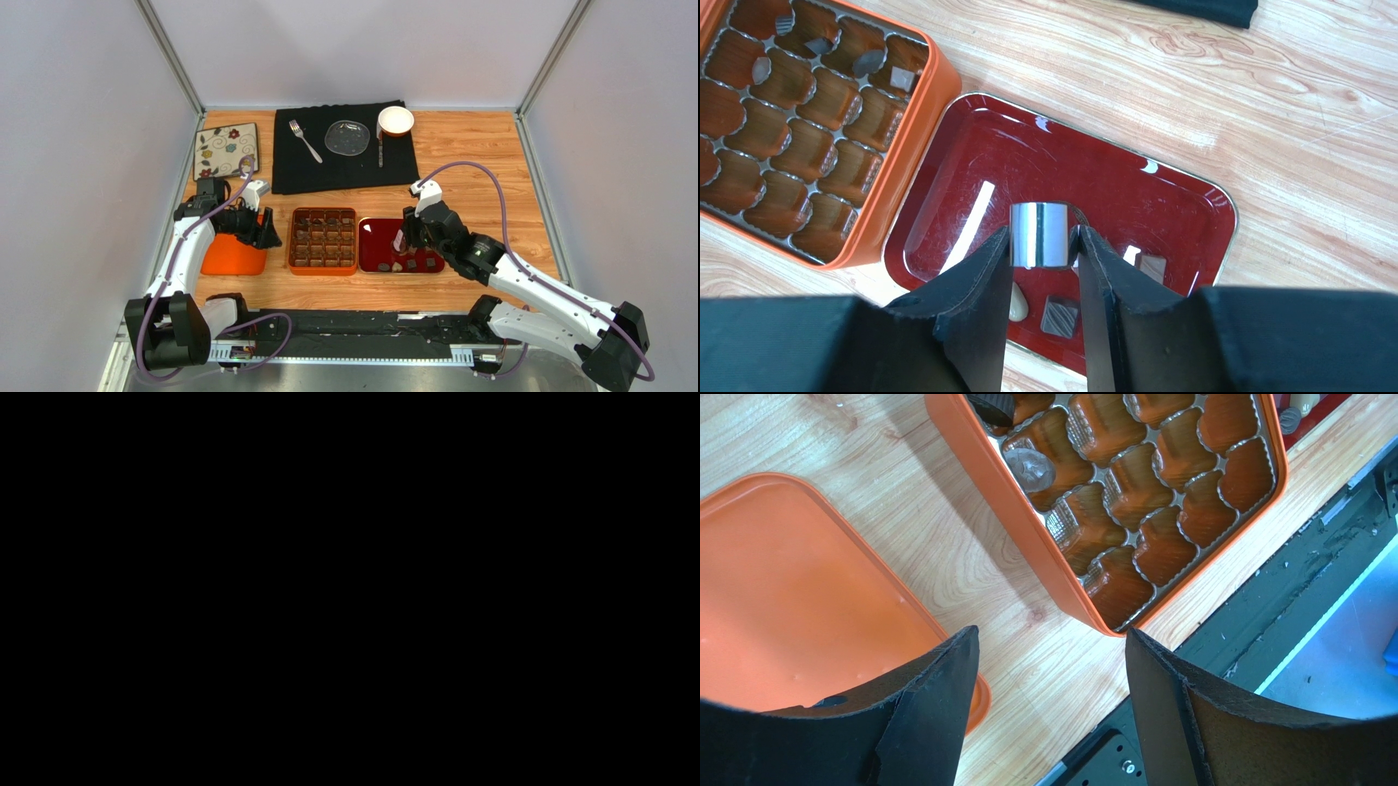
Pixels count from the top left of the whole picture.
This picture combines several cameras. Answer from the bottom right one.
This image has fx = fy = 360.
The picture puts the orange lid near (806, 598) at a depth of nineteen centimetres.
The off-center distance of the orange lid near (806, 598) from the gripper centerline is thirteen centimetres left.
